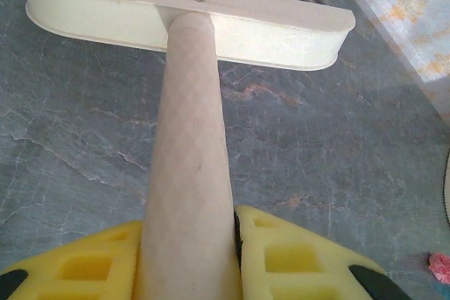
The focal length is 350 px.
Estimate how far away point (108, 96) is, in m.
0.23
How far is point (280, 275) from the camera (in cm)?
6.4
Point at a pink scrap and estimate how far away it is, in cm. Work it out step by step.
Pixel: (448, 271)
Edge pixels: (448, 257), (448, 283)
Apparent size = 283 - 257 = 26 px
True size: about 3.5 cm
Distance = focal length * true size / apparent size = 350 * 3.5 / 26 = 47.1 cm
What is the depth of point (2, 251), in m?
0.17
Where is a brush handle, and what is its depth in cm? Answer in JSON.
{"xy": [188, 267], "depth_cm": 6.8}
